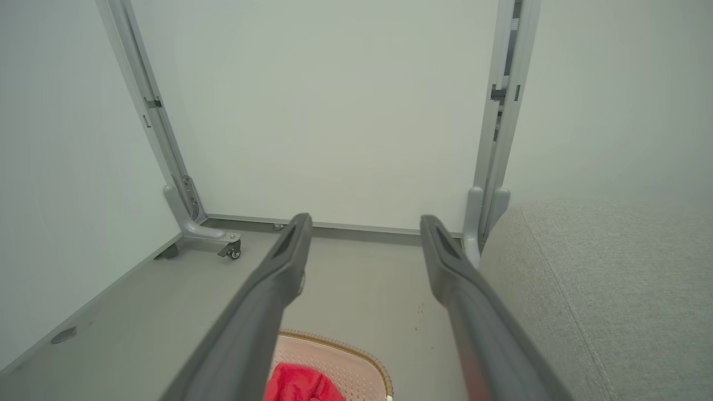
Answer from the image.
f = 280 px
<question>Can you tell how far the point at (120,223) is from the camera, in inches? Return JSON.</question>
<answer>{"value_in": 28.7}</answer>
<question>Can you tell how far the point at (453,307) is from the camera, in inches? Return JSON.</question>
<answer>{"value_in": 3.0}</answer>
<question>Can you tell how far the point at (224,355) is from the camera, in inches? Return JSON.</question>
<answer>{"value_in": 2.3}</answer>
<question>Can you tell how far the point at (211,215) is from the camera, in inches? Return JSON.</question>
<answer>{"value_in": 40.9}</answer>
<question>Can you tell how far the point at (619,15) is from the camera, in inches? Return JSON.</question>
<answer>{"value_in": 20.5}</answer>
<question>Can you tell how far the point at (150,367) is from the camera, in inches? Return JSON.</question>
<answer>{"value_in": 23.5}</answer>
